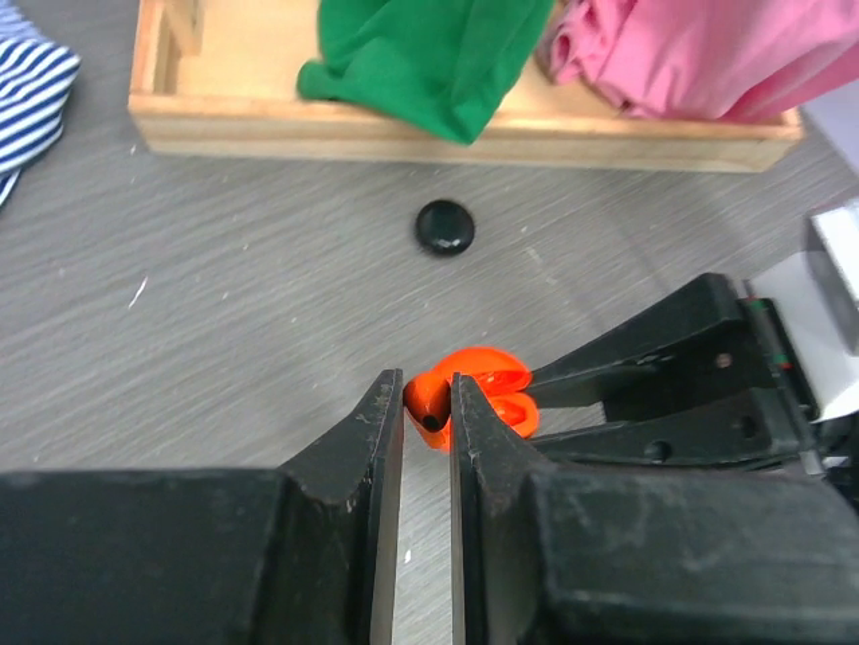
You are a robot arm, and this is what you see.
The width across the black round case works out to 0.050 m.
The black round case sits 0.419 m from the camera.
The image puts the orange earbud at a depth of 0.146 m.
